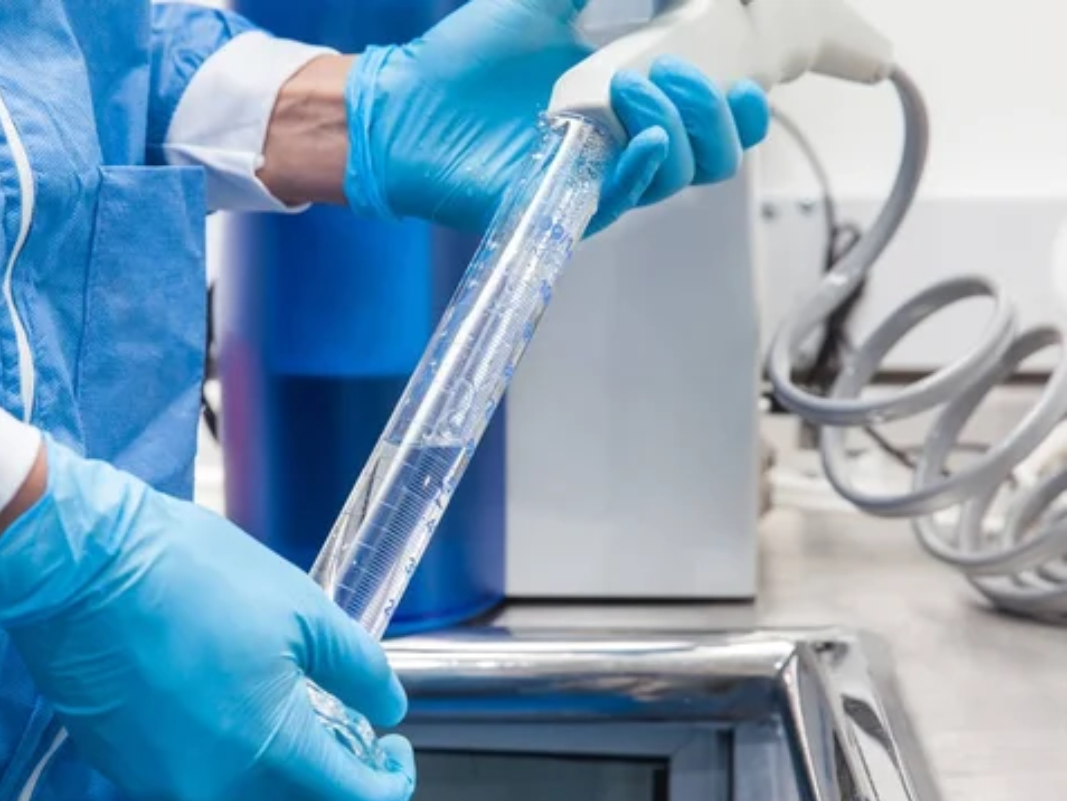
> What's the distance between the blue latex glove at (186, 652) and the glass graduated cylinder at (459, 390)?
204 millimetres.
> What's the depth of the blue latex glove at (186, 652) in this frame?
974 millimetres.
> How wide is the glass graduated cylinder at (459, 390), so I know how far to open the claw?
43 millimetres.
